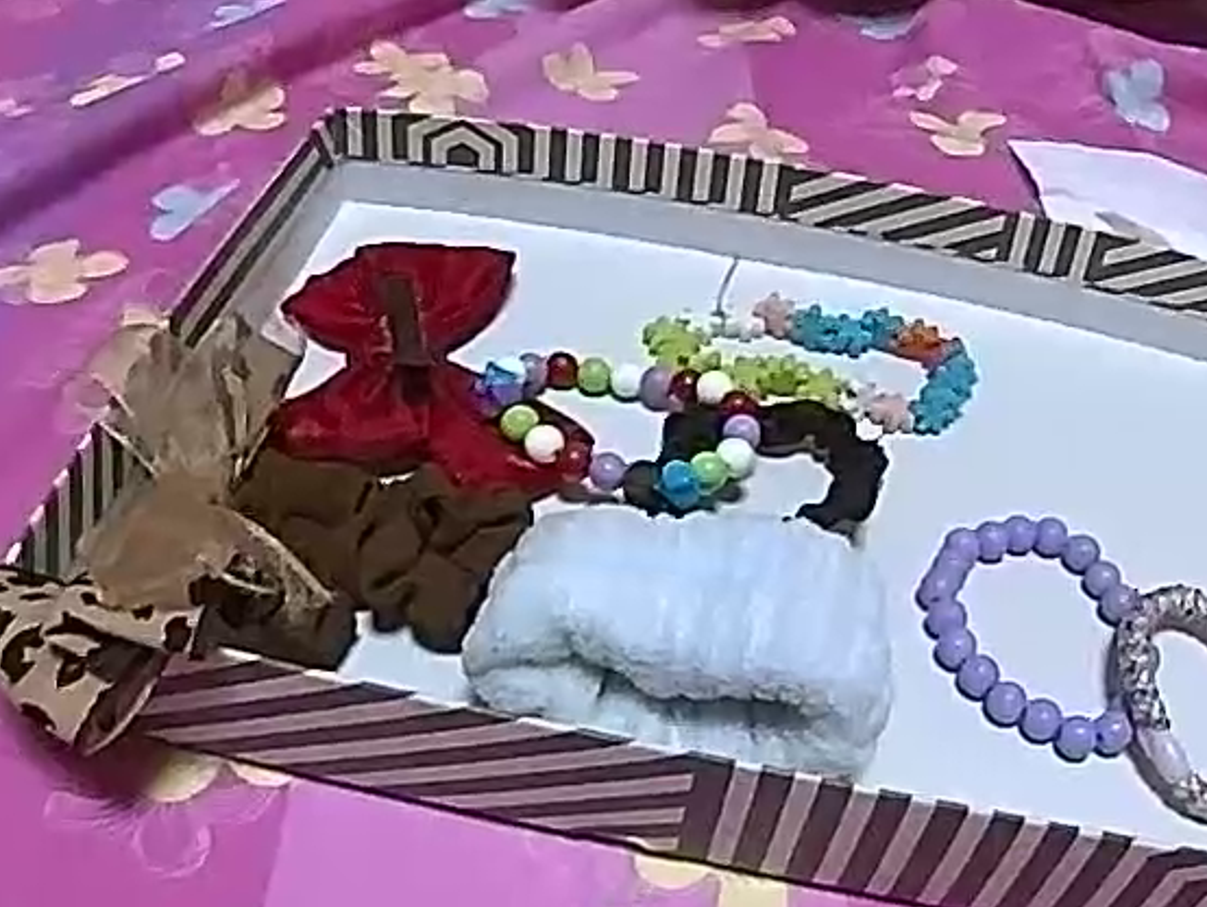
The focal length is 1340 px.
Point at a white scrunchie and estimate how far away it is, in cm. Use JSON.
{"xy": [691, 635], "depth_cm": 25.1}
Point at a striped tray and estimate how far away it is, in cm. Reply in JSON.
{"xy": [757, 831], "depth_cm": 24.6}
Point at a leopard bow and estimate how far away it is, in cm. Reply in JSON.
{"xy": [59, 657], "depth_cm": 24.7}
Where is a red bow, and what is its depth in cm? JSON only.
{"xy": [408, 330], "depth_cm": 35.3}
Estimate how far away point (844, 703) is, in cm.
24.1
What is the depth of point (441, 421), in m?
0.333
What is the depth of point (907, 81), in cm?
50.9
